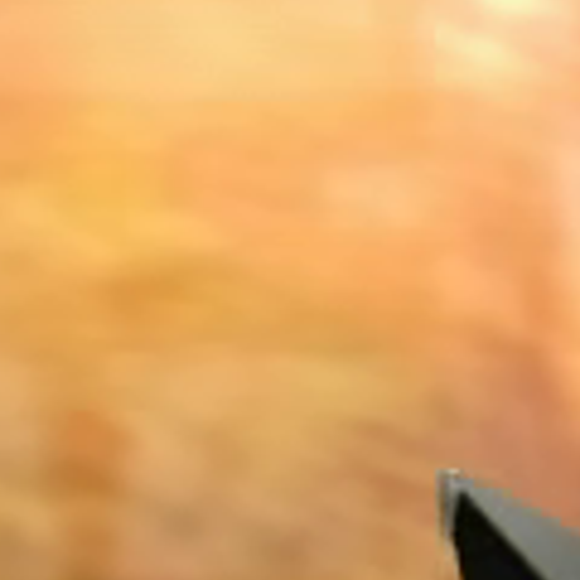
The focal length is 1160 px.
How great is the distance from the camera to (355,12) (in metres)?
0.317

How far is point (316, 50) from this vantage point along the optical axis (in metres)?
0.314

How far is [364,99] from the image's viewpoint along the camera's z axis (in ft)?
1.039

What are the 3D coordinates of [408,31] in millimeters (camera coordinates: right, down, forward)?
(31, -69, 320)

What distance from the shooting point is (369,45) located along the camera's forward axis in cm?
31.8

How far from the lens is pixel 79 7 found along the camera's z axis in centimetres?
29.7

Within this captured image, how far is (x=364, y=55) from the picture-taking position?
31.7 cm

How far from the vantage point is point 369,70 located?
0.317 meters

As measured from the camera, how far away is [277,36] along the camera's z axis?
31.1 cm

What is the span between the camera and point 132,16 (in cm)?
30.1
